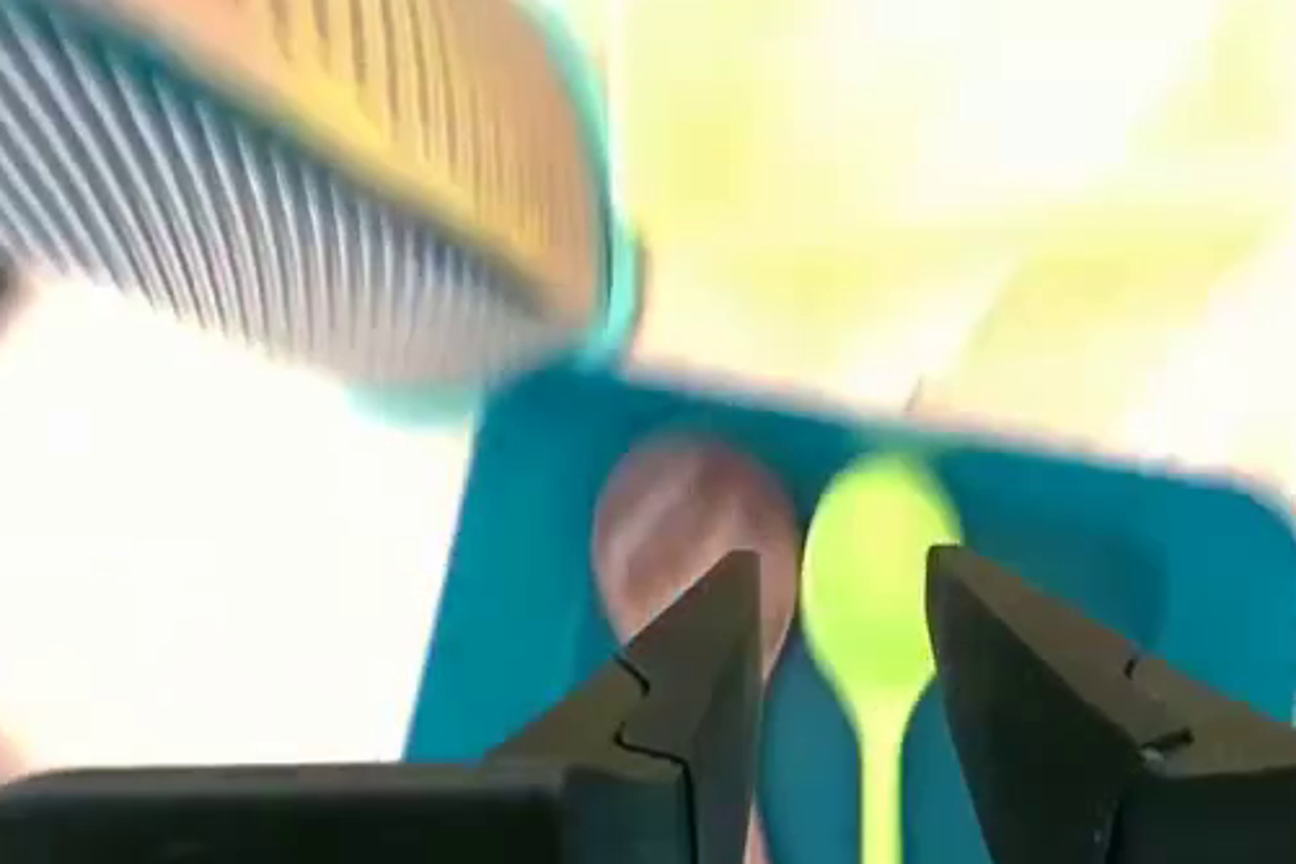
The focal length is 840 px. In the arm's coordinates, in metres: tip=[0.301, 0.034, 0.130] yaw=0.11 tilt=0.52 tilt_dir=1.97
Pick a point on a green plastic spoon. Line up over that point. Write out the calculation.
Green plastic spoon: pixel (875, 565)
Spot straight below the gripper: (869, 565)
Error right in the image ≈ 0.001 m
Error up in the image ≈ 0.000 m
Image right, in the arm's axes = (cos(yaw), sin(yaw)) = (cos(0.11), sin(0.11)) = (0.994, 0.110)
Image up, in the arm's axes = (-sin(yaw), cos(yaw)) = (-0.110, 0.994)
Move = error right × image right + error up × image up = 0.001 × (0.994, 0.110) + 0.000 × (-0.110, 0.994) = (0.001, 0.000) m
New position = tip + move = (0.301, 0.034) + (0.001, 0.000) = (0.302, 0.034) m
Distance to move = √(0.001² + 0.000²) = 0.001 m
Already lined up (within 0.02 m)? 0.001 < 0.02, so yes
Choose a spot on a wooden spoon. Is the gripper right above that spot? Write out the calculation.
Wooden spoon: pixel (681, 531)
Spot straight below the gripper: (869, 565)
Error right in the image ≈ -0.052 m
Error up in the image ≈ 0.009 m
Image right, in the arm's axes = (cos(yaw), sin(yaw)) = (cos(0.11), sin(0.11)) = (0.994, 0.110)
Image up, in the arm's axes = (-sin(yaw), cos(yaw)) = (-0.110, 0.994)
Move = error right × image right + error up × image up = -0.052 × (0.994, 0.110) + 0.009 × (-0.110, 0.994) = (-0.053, 0.003) m
New position = tip + move = (0.301, 0.034) + (-0.053, 0.003) = (0.248, 0.037) m
Distance to move = √((-0.053)² + 0.003²) = 0.053 m
Lined up (within 0.02 m)? 0.053 ≥ 0.02, so no
